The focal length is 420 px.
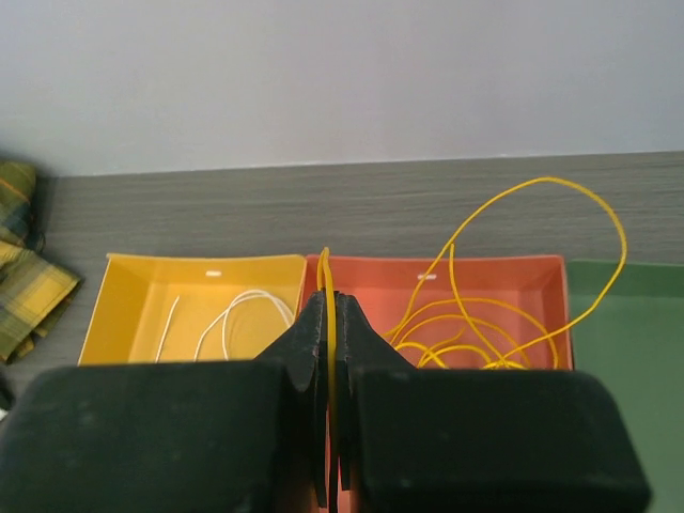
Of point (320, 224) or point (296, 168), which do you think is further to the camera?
point (296, 168)

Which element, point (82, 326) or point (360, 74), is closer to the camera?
point (360, 74)

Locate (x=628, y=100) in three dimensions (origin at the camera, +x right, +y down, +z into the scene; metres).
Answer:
(0.219, -0.119, 0.318)

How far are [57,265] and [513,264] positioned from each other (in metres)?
0.462

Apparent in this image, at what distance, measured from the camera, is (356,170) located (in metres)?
0.424

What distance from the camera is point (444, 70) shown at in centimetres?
30.9

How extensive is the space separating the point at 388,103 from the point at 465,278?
0.157m

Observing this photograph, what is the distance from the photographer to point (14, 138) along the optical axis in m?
0.450

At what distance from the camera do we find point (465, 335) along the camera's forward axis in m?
0.334

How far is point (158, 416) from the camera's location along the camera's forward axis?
3.2 centimetres

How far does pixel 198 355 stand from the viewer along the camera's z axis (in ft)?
1.234

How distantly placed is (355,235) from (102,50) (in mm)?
256

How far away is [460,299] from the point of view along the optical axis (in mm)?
335

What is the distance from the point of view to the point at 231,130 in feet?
1.316

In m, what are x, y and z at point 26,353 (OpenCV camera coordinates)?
(-0.320, 0.098, 0.417)

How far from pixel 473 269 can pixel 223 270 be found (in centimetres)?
20.6

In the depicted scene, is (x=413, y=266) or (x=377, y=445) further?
(x=413, y=266)
